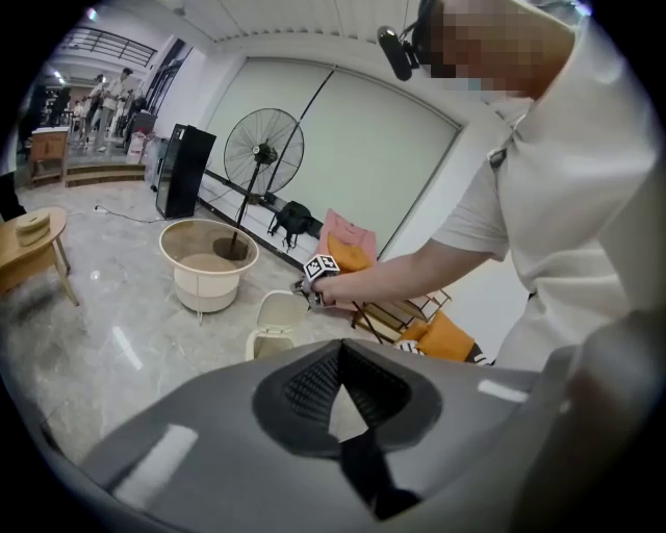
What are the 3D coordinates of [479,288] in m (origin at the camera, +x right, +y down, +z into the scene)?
(1.570, 0.255, 1.354)

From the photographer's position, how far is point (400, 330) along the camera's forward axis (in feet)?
5.387

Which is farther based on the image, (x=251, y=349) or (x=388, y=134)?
(x=388, y=134)

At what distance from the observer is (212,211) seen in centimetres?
197.1

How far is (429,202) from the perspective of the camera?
145.9cm

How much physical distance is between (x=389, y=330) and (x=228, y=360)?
150.2cm

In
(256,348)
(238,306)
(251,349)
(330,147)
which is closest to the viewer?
(251,349)

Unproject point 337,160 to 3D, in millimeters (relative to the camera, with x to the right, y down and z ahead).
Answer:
(27, -1257, 1678)

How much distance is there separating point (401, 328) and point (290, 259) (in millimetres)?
1573

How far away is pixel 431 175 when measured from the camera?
1.527m

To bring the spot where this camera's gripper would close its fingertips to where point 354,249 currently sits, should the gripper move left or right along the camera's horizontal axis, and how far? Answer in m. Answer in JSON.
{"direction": "right", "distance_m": 0.173}

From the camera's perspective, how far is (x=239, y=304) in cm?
108.5

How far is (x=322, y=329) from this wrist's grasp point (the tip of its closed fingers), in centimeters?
134.1

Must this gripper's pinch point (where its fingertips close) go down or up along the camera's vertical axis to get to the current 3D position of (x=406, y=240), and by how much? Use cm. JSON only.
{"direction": "up", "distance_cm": 32.4}

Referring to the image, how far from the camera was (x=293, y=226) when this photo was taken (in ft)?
5.750

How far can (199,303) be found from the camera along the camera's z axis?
0.761 meters

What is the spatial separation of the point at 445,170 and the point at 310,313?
2.045 m

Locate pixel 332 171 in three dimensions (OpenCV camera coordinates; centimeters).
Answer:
(-3.5, -114.0, 172.8)

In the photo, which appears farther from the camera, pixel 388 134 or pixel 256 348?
pixel 388 134

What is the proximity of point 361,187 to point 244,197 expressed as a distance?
1.638 metres

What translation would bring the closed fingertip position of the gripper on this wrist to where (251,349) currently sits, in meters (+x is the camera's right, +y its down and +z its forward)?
(-0.330, 0.268, 0.409)

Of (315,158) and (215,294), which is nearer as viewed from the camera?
(215,294)

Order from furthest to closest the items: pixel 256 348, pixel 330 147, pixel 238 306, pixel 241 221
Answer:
1. pixel 241 221
2. pixel 330 147
3. pixel 238 306
4. pixel 256 348

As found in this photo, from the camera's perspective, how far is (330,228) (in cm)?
145.2

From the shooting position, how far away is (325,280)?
1.552 feet

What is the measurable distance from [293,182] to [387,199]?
1190mm

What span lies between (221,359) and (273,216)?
1.726m
